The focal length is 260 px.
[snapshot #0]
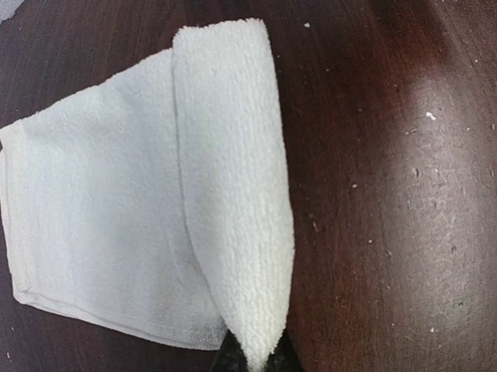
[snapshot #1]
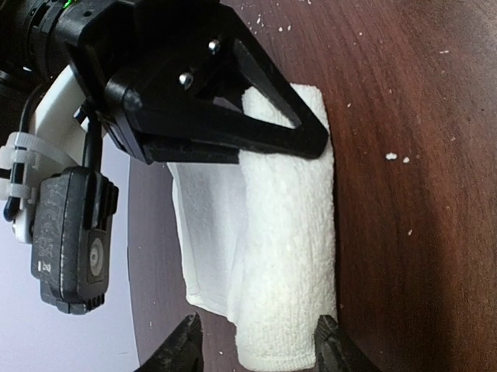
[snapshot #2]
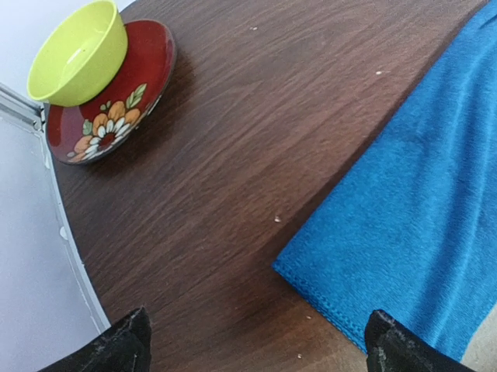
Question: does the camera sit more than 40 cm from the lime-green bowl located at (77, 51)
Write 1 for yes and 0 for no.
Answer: 0

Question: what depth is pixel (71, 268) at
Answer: Looks like 23.0 cm.

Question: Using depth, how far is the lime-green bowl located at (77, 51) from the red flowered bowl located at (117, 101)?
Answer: They're about 9.3 cm apart.

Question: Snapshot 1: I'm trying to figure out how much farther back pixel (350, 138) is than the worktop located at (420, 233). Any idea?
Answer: 3.0 cm.

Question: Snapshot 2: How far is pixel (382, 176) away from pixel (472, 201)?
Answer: 6.8 cm or so.

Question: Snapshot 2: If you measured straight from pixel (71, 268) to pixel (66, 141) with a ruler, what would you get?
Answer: It's about 13.9 cm.

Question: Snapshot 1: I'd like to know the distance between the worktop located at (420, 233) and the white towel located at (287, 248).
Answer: Around 5.2 cm, point to point.

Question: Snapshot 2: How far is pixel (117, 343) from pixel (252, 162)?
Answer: Straight line: 12.9 cm.

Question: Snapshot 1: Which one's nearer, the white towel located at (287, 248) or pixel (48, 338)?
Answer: The white towel located at (287, 248) is closer.

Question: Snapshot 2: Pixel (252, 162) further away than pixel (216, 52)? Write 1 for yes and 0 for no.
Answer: 0

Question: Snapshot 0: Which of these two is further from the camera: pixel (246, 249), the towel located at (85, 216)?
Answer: The towel located at (85, 216), I'd say.

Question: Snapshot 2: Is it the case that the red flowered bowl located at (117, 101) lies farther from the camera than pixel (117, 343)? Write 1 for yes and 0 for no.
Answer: 1

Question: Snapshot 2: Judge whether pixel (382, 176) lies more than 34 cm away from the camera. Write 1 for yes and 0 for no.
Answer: 0

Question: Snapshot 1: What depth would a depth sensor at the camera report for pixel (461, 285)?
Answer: It's roughly 6.8 cm from the lens.

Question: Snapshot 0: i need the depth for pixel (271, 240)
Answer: Looks like 7.4 cm.

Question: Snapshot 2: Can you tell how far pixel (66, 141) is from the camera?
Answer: Close to 19.4 cm.

